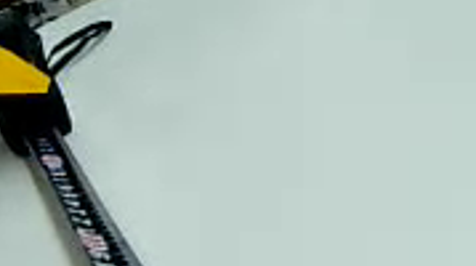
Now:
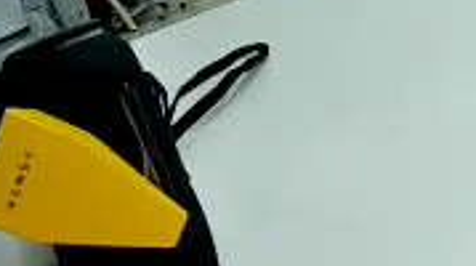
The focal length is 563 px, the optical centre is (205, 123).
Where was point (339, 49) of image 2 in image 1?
[155, 18]
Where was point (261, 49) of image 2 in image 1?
[107, 25]
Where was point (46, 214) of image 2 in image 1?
out of view
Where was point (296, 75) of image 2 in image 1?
[126, 36]
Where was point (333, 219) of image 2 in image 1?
[127, 91]
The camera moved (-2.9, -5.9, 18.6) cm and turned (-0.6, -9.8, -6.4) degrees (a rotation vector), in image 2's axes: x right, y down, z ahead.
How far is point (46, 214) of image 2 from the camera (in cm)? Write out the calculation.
Same point in image 1: out of view, so can't triangulate
Depth by eye ≈ 12.8 cm
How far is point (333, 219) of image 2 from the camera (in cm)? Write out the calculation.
Same point in image 1: (127, 91)
Lens distortion: small
Without the rotation = (127, 91) rotated by (0.6, 9.8, 6.4) degrees = (228, 82)
Parallax in y = 82 − 219 = -137 px
Pixels from centre = 82 − 123 = -41 px
Depth = (focal length × move down − pixels from centre × move ahead) / parallax = (563 × (-5.9) − (-41) × 18.6) / (-137) = (-3321.7 − (-762.6)) / (-137) = -2559.1 / (-137) = 18.7 cm
